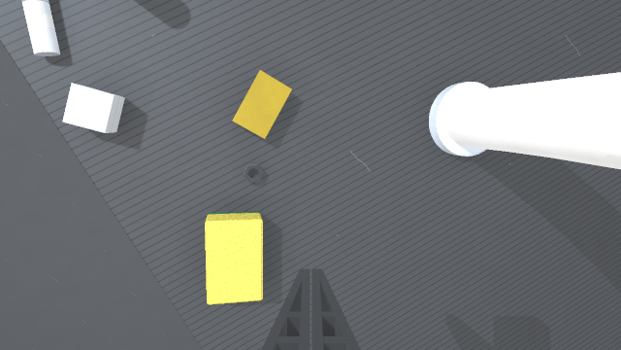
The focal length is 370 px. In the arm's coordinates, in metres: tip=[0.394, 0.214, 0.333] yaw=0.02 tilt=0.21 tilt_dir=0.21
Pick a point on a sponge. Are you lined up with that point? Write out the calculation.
Sponge: at (234, 257)
Going straight down, the gripper lands at: (256, 170)
Error right in the image: about -0.027 m
Error up in the image: about -0.086 m
Image right, in the arm's axes = (cos(yaw), sin(yaw)) = (cos(0.02), sin(0.02)) = (1.000, 0.020)
Image up, in the arm's axes = (-sin(yaw), cos(yaw)) = (-0.020, 1.000)
Move = error right * image right + error up * image up = -0.027 * (1.000, 0.020) + (-0.086) * (-0.020, 1.000) = (-0.025, -0.087) m
Target = tip + move = (0.394, 0.214) + (-0.025, -0.087) = (0.369, 0.127) m
Distance to move = sqrt((-0.025)^2 + (-0.087)^2) = 0.091 m
Lined up (within 0.02 m)? 0.091 >= 0.02, so no
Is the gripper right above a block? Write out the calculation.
Block: at (262, 104)
Going straight down, the gripper lands at: (256, 170)
Error right in the image: about 0.006 m
Error up in the image: about 0.073 m
Image right, in the arm's axes = (cos(yaw), sin(yaw)) = (cos(0.02), sin(0.02)) = (1.000, 0.020)
Image up, in the arm's axes = (-sin(yaw), cos(yaw)) = (-0.020, 1.000)
Move = error right * image right + error up * image up = 0.006 * (1.000, 0.020) + 0.073 * (-0.020, 1.000) = (0.005, 0.073) m
Target = tip + move = (0.394, 0.214) + (0.005, 0.073) = (0.399, 0.287) m
Distance to move = sqrt(0.005^2 + 0.073^2) = 0.073 m
Lined up (within 0.02 m)? 0.073 >= 0.02, so no
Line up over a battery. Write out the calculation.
Battery: at (41, 27)
Going straight down, the gripper lands at: (256, 170)
Error right in the image: about -0.196 m
Error up in the image: about 0.142 m
Image right, in the arm's axes = (cos(yaw), sin(yaw)) = (cos(0.02), sin(0.02)) = (1.000, 0.020)
Image up, in the arm's axes = (-sin(yaw), cos(yaw)) = (-0.020, 1.000)
Move = error right * image right + error up * image up = -0.196 * (1.000, 0.020) + 0.142 * (-0.020, 1.000) = (-0.199, 0.138) m
Target = tip + move = (0.394, 0.214) + (-0.199, 0.138) = (0.195, 0.352) m
Distance to move = sqrt((-0.199)^2 + 0.138^2) = 0.242 m
Already lined up (within 0.02 m)? 0.242 >= 0.02, so no
